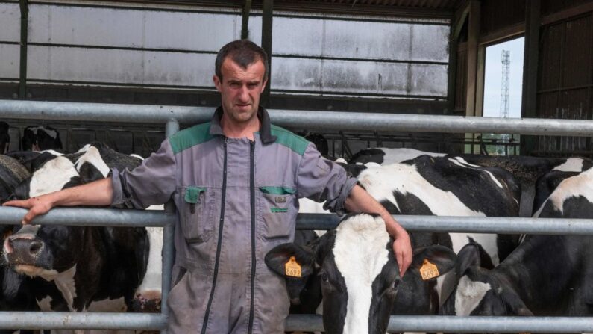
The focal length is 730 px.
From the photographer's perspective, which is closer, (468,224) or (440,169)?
(468,224)

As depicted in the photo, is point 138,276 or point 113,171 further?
point 138,276

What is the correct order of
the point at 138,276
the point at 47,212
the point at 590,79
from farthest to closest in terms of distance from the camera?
the point at 590,79
the point at 138,276
the point at 47,212

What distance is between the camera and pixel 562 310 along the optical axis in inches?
185

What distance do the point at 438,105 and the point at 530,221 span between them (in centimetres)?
1906

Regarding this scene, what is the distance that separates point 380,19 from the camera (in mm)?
21266

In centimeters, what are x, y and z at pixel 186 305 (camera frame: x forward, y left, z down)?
(276, 42, 53)

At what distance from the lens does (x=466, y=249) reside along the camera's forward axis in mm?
4219

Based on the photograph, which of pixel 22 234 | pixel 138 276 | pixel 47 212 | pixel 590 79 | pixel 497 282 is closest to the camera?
pixel 47 212

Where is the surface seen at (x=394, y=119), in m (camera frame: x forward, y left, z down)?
(3.03, -0.41, -0.20)

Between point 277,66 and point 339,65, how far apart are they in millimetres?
1819

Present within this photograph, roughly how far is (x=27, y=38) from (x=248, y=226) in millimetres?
19139

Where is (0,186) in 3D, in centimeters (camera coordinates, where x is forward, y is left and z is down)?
(538, 219, 14)

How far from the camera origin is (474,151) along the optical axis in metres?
21.0

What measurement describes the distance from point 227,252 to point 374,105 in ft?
62.1

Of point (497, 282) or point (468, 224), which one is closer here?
point (468, 224)

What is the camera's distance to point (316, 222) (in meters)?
3.03

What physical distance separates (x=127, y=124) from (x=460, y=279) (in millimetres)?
17992

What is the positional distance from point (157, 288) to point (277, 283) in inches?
82.0

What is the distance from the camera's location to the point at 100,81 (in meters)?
20.5

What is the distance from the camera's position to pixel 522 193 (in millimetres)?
7055

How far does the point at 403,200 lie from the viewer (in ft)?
16.0

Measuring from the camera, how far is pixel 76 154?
5793 mm
